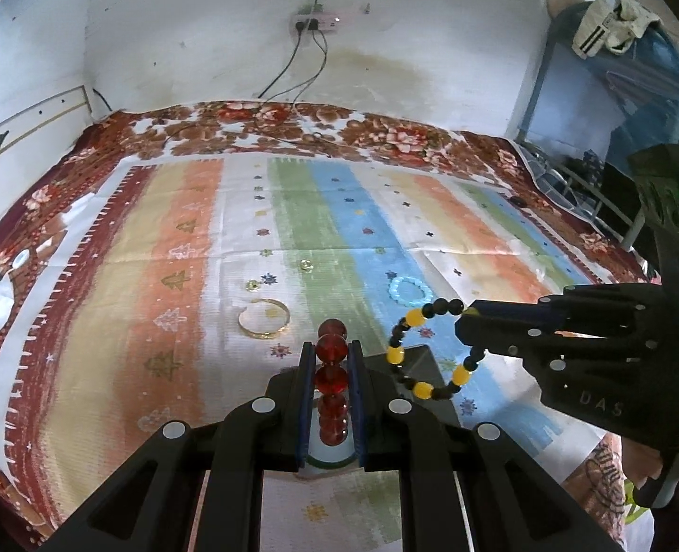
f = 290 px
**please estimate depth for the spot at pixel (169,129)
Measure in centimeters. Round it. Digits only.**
77

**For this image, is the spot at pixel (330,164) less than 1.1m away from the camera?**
Yes

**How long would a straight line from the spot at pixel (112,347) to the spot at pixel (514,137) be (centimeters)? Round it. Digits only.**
187

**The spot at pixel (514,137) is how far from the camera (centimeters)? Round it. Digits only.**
131

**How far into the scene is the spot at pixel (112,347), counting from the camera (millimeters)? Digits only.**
250

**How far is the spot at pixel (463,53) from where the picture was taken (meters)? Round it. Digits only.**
0.96

